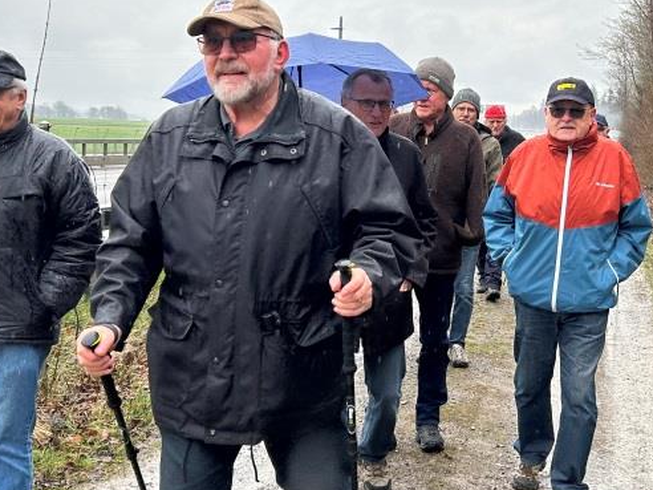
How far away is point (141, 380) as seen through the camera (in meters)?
6.55

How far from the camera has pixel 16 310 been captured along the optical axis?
12.0 ft

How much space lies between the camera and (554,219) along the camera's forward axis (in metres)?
4.27

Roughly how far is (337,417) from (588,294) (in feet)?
6.07

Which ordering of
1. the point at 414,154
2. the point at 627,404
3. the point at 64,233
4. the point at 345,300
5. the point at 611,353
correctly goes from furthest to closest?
the point at 611,353 → the point at 627,404 → the point at 414,154 → the point at 64,233 → the point at 345,300

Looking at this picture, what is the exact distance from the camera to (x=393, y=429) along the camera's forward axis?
4.61 metres

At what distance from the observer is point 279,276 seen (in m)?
2.66

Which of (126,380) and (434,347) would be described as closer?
(434,347)

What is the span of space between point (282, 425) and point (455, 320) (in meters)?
4.40

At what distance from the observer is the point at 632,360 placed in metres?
7.52

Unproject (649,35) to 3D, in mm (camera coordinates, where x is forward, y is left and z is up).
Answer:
(26036, -10328, 6702)

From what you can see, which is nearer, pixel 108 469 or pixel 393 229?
pixel 393 229

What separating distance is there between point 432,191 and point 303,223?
119 inches

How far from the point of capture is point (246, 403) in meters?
2.66

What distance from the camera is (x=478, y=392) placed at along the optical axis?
21.1 feet

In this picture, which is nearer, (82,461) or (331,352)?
(331,352)

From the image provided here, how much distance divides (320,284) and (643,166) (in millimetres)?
29367

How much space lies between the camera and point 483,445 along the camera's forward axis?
5363 mm

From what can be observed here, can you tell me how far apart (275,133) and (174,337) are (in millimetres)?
736

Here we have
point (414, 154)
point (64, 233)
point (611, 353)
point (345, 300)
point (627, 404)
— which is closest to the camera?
point (345, 300)

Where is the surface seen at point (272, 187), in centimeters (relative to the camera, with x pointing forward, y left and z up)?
(271, 17, 18)

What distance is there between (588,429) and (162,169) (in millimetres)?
2636

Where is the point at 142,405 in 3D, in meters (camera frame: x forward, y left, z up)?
(6.07, 1.29, -1.13)
